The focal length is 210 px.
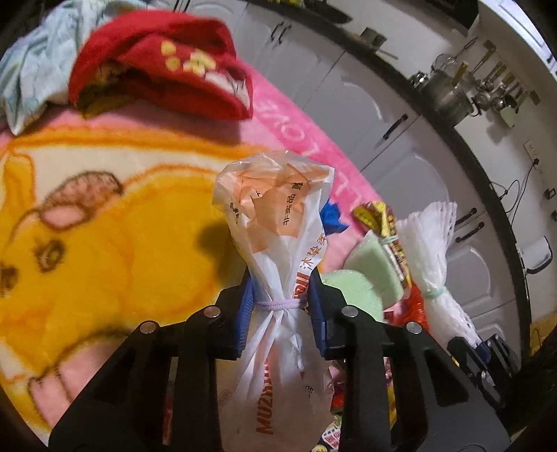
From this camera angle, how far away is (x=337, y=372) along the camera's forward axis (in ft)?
0.468

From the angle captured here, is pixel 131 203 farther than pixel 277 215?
Yes

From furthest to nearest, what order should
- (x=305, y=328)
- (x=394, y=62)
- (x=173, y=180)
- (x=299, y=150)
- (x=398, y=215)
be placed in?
1. (x=394, y=62)
2. (x=398, y=215)
3. (x=299, y=150)
4. (x=173, y=180)
5. (x=305, y=328)

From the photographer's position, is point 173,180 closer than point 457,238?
Yes

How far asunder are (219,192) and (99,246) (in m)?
0.102

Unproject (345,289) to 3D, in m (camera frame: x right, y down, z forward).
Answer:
(0.051, 0.052, 0.151)

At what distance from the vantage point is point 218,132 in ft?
0.734

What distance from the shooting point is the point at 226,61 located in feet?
0.632

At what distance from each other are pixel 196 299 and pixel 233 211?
0.074 meters

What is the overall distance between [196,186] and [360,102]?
29.96 inches

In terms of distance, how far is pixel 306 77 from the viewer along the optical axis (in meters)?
0.804

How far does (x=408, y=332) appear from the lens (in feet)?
0.207

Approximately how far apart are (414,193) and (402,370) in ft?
2.486

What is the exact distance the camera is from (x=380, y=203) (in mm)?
261

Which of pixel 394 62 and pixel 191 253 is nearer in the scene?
pixel 191 253

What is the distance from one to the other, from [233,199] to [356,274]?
0.384 ft

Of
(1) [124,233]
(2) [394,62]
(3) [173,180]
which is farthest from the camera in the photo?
(2) [394,62]

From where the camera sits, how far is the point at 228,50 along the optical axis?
0.205 metres

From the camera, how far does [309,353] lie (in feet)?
0.285

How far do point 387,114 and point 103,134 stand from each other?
0.794 metres

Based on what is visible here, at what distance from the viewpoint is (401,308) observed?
0.744 ft

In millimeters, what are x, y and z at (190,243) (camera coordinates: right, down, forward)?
(-66, 17, 152)

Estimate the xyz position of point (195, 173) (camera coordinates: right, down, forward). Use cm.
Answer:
(-7.6, -4.4, 18.3)
